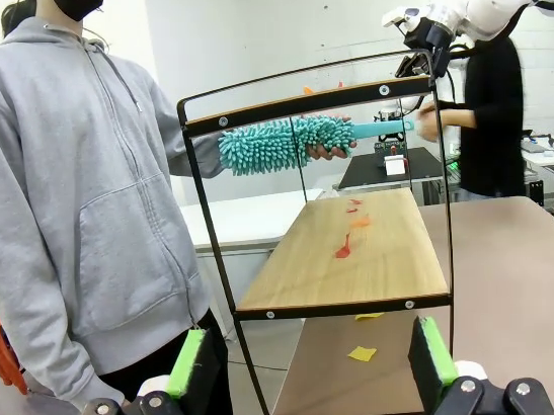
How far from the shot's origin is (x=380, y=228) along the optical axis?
1.562 feet

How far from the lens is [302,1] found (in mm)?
3149

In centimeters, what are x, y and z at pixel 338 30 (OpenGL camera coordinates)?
(57.7, 167.6, -318.0)

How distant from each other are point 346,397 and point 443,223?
0.616 metres

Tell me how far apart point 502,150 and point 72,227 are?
3.993ft

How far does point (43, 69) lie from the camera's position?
40.3 cm

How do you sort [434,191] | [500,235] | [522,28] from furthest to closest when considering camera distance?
1. [522,28]
2. [434,191]
3. [500,235]

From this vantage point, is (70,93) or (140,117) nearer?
(70,93)

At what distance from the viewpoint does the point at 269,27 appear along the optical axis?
3.296m

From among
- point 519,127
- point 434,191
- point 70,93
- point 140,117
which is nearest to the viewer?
point 70,93

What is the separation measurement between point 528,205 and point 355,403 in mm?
798

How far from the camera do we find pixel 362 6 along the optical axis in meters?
3.046

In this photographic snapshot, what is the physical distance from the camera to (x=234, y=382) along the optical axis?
5.587ft

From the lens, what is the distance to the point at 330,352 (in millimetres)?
486

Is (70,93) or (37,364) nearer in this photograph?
(37,364)

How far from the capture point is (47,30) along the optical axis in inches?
16.61

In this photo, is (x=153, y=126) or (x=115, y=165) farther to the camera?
(x=153, y=126)

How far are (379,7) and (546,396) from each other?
11.912 feet

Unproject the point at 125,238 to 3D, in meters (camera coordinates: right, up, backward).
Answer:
(-0.212, -0.042, -0.482)

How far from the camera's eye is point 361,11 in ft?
10.060

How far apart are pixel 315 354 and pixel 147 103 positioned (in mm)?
498

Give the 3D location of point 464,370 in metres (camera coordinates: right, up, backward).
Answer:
(0.061, -0.053, -0.101)

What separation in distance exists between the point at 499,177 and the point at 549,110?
9.250 ft
